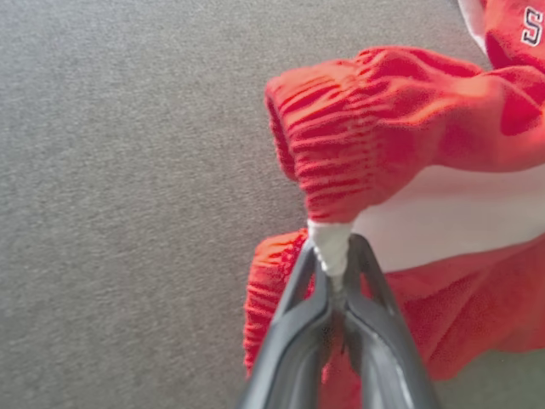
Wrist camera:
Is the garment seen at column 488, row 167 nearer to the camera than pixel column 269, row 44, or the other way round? garment seen at column 488, row 167
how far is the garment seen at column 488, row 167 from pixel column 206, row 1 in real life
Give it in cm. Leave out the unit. 15
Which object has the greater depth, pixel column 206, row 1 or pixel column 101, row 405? pixel column 206, row 1
